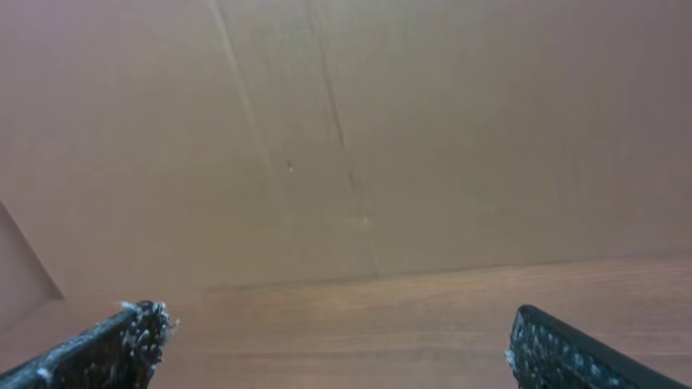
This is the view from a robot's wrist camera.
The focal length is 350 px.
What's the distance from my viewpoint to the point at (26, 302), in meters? 0.865
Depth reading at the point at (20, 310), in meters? 0.852
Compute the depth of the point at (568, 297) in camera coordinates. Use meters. 0.462
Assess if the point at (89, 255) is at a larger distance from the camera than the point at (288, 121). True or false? true
